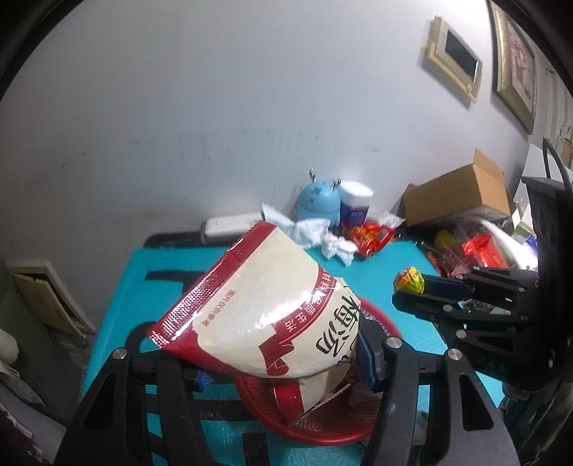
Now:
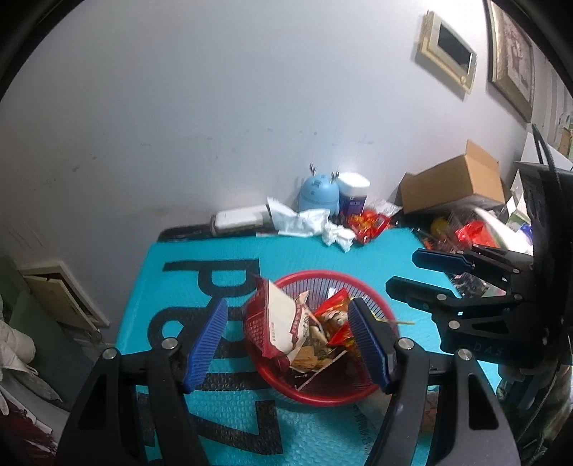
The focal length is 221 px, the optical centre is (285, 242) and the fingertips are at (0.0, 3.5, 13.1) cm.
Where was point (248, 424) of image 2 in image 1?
[234, 457]
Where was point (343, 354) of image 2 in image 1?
[347, 387]
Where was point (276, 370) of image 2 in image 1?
[265, 401]
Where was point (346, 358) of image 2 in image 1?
[349, 391]
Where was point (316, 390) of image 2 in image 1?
[312, 426]
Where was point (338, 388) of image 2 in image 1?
[339, 421]
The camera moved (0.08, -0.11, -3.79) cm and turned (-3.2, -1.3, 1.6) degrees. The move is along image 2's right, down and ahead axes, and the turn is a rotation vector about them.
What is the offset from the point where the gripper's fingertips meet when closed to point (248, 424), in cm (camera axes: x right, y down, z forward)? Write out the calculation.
In image 1: (234, 457)
Lens distortion: too large to triangulate
Depth ≈ 18.1 cm
Right of the camera ≈ -4.1 cm
Down from the camera ≈ 20.3 cm
From the fingertips = (right, down, depth) - fingertips = (-4.1, 20.3, 18.1) - (0.0, 3.5, 13.1) = (-4.1, 16.8, 5.0) cm
Between the fingers? no
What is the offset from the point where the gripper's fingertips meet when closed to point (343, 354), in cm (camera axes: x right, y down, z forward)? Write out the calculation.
In image 1: (347, 387)
Lens distortion: too large to triangulate
Depth ≈ 19.2 cm
Right of the camera ≈ 5.8 cm
Down from the camera ≈ 11.0 cm
From the fingertips = (right, down, depth) - fingertips = (5.8, 11.0, 19.2) - (0.0, 3.5, 13.1) = (5.8, 7.5, 6.1) cm
Between the fingers? no
